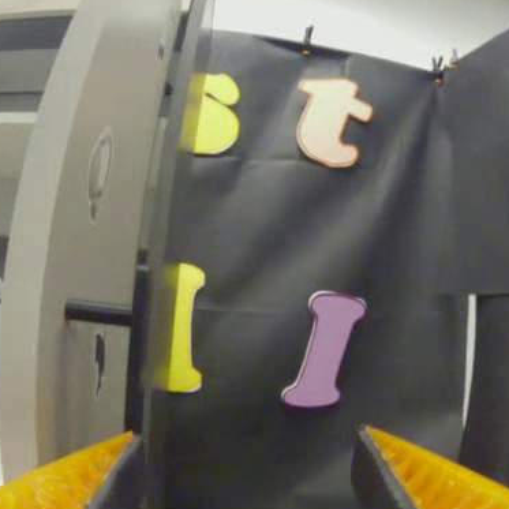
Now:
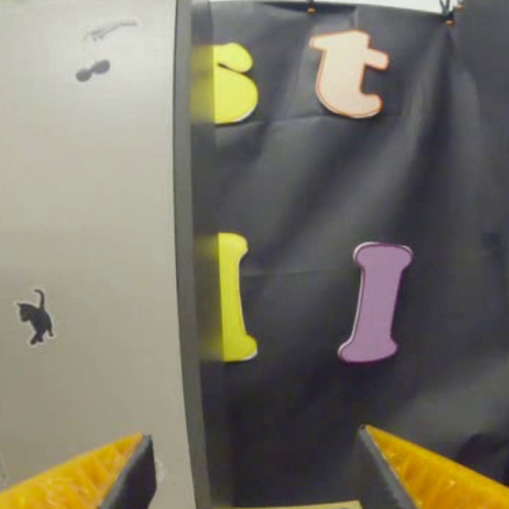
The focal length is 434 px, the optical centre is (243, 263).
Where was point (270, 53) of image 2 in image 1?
[258, 90]
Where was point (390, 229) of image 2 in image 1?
[348, 281]
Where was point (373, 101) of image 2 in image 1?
[350, 152]
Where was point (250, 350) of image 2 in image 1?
[194, 383]
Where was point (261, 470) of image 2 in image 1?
[193, 502]
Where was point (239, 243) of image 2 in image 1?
[197, 276]
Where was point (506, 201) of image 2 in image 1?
[467, 263]
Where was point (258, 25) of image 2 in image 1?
[252, 60]
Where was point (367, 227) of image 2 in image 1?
[326, 275]
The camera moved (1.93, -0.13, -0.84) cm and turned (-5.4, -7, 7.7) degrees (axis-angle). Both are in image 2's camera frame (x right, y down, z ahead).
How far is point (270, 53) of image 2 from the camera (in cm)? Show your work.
Match in image 1: (258, 90)
Lens distortion: too large to triangulate
Estimated depth ≈ 94.5 cm
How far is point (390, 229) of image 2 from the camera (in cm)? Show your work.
Match in image 1: (348, 281)
Lens distortion: too large to triangulate
Estimated depth ≈ 90.8 cm
